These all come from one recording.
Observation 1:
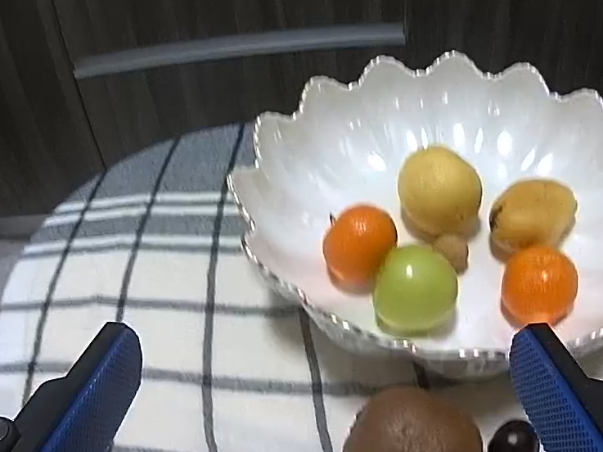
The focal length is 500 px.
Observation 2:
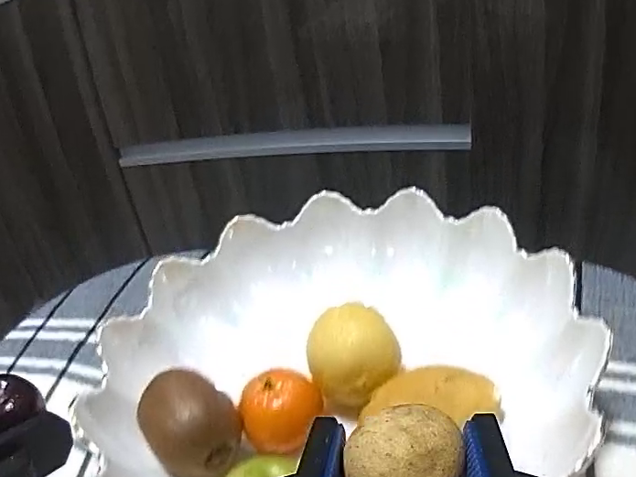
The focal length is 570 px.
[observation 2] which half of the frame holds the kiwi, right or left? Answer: left
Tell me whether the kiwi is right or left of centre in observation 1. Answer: right
